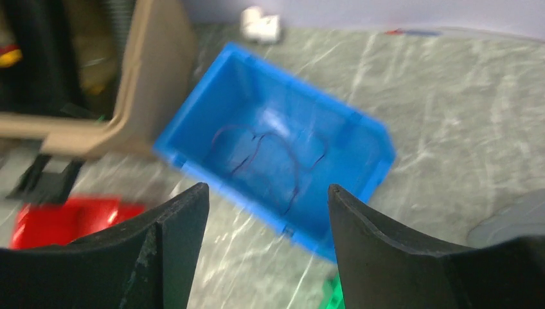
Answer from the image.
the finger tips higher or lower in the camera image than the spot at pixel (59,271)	Higher
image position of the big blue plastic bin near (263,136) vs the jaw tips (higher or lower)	Higher
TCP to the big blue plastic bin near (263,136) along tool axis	7.9 inches
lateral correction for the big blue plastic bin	Left
